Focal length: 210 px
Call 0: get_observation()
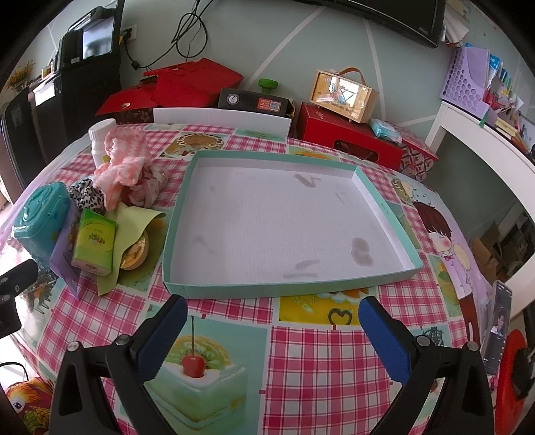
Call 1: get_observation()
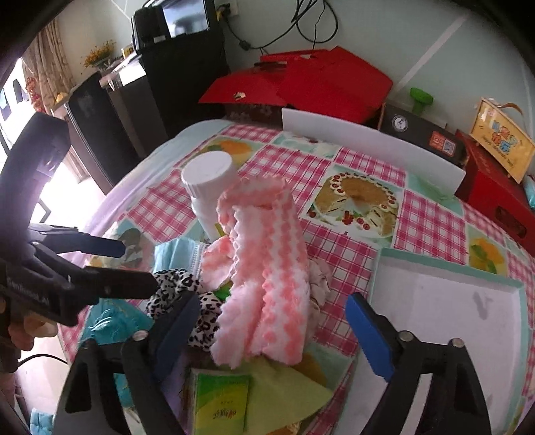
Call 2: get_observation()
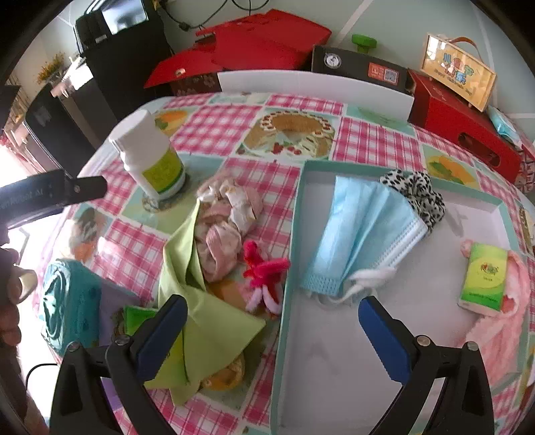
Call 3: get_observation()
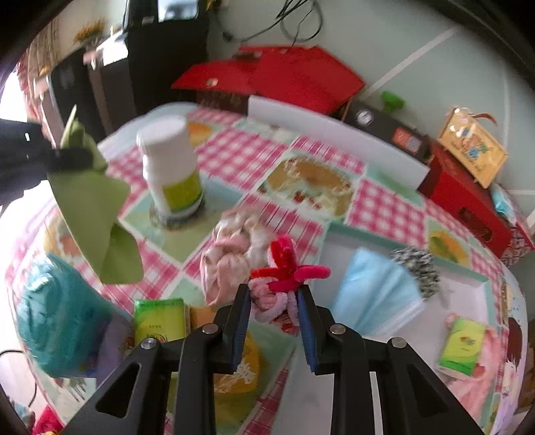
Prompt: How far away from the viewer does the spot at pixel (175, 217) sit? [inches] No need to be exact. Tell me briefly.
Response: The camera is 8 inches from the spot at pixel (175, 217).

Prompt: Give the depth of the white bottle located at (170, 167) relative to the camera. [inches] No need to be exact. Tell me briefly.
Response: Somewhere near 6 inches.

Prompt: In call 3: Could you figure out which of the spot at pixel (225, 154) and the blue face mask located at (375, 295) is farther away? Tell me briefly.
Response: The spot at pixel (225, 154) is deeper.

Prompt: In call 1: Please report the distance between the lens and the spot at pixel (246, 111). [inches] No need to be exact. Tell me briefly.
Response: Estimated at 23 inches.

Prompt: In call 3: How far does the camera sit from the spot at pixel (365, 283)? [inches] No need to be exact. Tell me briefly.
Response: It's 6 inches away.

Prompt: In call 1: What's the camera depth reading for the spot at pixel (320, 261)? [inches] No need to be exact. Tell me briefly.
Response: Its depth is about 8 inches.

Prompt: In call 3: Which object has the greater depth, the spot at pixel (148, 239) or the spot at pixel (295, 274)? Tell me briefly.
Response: The spot at pixel (148, 239) sits farther back.

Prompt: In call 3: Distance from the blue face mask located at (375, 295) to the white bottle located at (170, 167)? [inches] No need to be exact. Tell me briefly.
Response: They're about 8 inches apart.

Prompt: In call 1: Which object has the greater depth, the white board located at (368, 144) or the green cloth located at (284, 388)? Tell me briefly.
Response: That would be the white board.

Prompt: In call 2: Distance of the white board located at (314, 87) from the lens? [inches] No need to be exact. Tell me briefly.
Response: Its depth is about 12 inches.

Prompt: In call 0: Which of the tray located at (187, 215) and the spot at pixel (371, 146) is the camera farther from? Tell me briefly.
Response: The spot at pixel (371, 146) is further away.

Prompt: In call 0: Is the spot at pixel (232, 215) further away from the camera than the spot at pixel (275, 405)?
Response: yes

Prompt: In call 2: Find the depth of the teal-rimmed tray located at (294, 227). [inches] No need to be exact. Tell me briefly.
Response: I'd estimate 6 inches.

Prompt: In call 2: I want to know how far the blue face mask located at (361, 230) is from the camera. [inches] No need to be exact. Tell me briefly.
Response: 5 inches.

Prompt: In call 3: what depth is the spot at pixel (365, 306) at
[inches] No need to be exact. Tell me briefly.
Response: Close to 5 inches.

